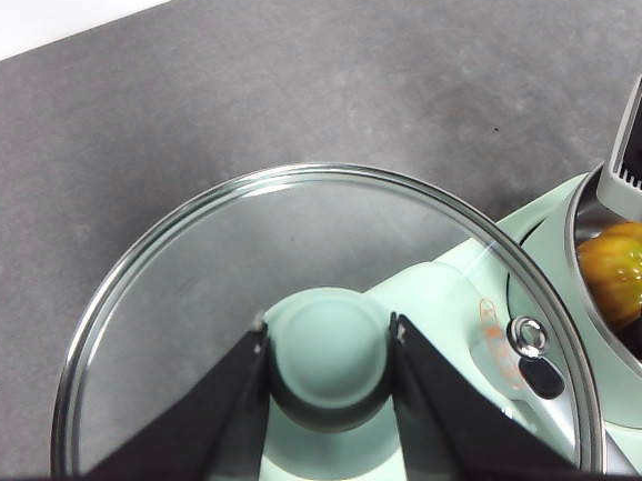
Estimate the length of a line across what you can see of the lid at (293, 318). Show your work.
True size ≈ 14.7 cm
Edge pixels: (82, 320), (566, 316)
Size in the image = √((566 − 82)² + (320 − 316)²) = 484 px
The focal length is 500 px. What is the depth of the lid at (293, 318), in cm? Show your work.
Depth = focal length × true size / size in the image = 500 × 14.7 / 484 = 15.2 cm
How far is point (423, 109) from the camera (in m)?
0.482
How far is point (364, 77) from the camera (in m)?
0.493
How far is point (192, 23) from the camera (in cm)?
50.6
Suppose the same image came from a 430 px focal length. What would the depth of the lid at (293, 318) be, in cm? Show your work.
Depth = focal length × true size / size in the image = 430 × 14.7 / 484 = 13.1 cm
